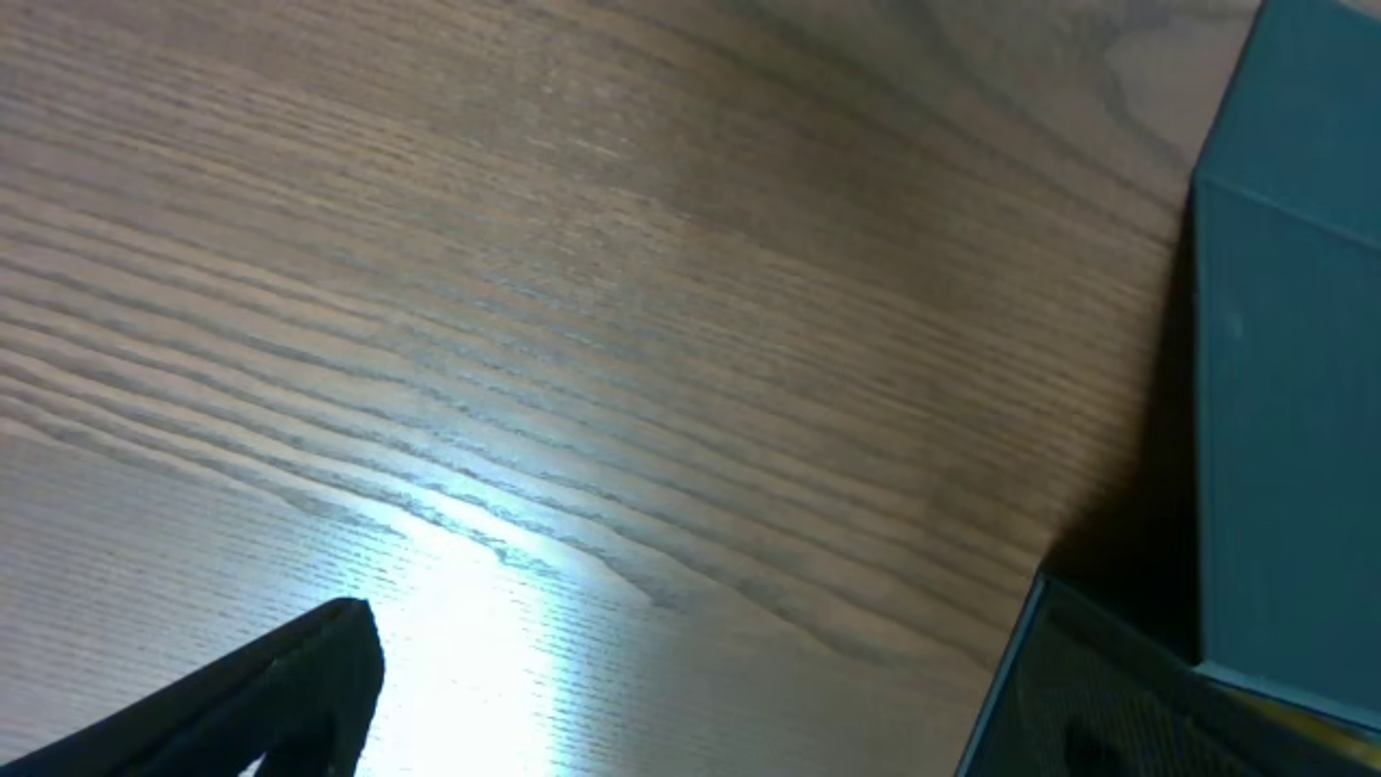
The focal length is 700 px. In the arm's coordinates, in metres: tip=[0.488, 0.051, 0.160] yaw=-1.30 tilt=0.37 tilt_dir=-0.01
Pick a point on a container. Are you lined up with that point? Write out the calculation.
Container: pixel (1295, 324)
Spot straight below the gripper: (646, 437)
Offset right in the picture ≈ 0.239 m
Offset up in the picture ≈ 0.046 m
Picture right, in the arm's axes = (cos(yaw), sin(yaw)) = (cos(-1.30), sin(-1.30)) = (0.267, -0.964)
Picture up, in the arm's axes = (-sin(yaw), cos(yaw)) = (0.964, 0.267)
Move = offset right * picture right + offset up * picture up = 0.239 * (0.267, -0.964) + 0.046 * (0.964, 0.267) = (0.108, -0.218) m
Target = tip + move = (0.488, 0.051) + (0.108, -0.218) = (0.596, -0.167) m
Distance to move = sqrt(0.108^2 + (-0.218)^2) = 0.243 m
Lined up (within 0.02 m)? 0.243 >= 0.02, so no
